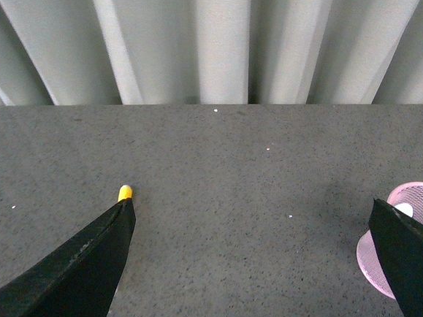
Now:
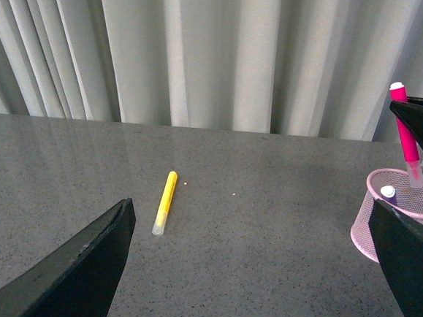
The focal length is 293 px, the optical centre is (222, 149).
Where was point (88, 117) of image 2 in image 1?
[6, 103]
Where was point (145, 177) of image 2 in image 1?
[90, 194]
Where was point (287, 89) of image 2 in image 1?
[267, 46]
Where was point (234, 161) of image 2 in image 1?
[205, 153]
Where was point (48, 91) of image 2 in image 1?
out of view
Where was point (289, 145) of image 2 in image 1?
[273, 121]
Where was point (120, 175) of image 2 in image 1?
[56, 195]
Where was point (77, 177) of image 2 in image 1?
out of view
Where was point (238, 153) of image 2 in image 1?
[210, 141]
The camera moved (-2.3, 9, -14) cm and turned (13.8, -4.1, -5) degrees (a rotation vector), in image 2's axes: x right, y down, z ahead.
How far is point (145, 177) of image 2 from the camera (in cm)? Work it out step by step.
Same point in image 1: (90, 194)
Lens distortion: small
Corrected for the turn = (90, 194) rotated by (-13.8, 4.1, 5) degrees = (100, 256)
Shift in y = 256 - 177 = 79 px
Pixels from centre = 256 - 149 = 107 px
Depth = (focal length · move down - pixels from centre · move ahead) / shift = (293 · 9 - 107 · (-14)) / 79 = (2637 - (-1498)) / 79 = 4135 / 79 = 52.3 cm
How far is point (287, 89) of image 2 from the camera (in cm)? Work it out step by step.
Same point in image 1: (267, 46)
Lens distortion: small
Corrected for the turn = (267, 46) rotated by (-13.8, 4.1, 5) degrees = (291, 124)
Shift in y = 124 - 89 = 35 px
Pixels from centre = 124 - 149 = -25 px
Depth = (focal length · move down - pixels from centre · move ahead) / shift = (293 · 9 - (-25) · (-14)) / 35 = (2637 - 350) / 35 = 2287 / 35 = 65.3 cm
